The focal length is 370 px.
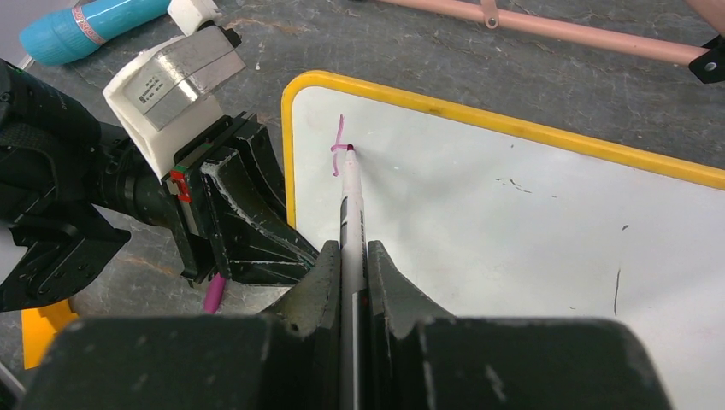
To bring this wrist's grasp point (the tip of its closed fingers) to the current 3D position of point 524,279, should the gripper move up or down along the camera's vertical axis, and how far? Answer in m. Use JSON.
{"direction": "down", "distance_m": 0.022}

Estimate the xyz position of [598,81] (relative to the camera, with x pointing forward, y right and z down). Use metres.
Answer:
(0.325, 0.211, -0.111)

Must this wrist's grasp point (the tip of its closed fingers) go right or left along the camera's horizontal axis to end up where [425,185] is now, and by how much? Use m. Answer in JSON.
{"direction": "right", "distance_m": 0.033}

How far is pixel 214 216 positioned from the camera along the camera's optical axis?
0.21m

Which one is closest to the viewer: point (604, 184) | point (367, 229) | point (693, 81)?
point (604, 184)

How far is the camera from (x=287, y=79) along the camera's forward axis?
36.6 centimetres

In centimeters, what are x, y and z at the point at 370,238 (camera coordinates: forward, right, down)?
(21.6, 0.6, 1.9)

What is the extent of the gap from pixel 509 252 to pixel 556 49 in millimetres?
245

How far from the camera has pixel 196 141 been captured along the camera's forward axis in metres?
0.20

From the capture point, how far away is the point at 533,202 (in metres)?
0.17

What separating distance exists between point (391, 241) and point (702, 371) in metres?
0.18

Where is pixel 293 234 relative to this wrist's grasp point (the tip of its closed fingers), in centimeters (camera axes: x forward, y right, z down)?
(8.1, -4.1, 0.0)

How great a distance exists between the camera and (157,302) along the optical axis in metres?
0.34

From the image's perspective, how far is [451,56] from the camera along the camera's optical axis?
348 mm

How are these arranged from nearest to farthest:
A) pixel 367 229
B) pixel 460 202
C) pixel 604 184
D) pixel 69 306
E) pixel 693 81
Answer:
pixel 604 184 → pixel 460 202 → pixel 367 229 → pixel 693 81 → pixel 69 306

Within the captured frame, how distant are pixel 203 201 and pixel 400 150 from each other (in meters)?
0.11

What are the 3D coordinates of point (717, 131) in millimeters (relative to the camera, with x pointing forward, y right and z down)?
(304, 296, -62)

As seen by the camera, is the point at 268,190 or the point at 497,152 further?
the point at 268,190

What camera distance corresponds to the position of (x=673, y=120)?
310 mm

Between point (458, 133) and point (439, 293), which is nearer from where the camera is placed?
point (458, 133)

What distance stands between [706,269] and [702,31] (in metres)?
0.28

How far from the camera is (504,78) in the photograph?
33.7 centimetres

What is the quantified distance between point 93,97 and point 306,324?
17.49 inches

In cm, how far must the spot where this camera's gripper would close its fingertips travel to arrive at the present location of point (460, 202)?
6.0

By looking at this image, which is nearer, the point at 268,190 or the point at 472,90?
the point at 268,190

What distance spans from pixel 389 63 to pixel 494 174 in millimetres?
231

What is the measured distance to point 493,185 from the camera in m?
0.17
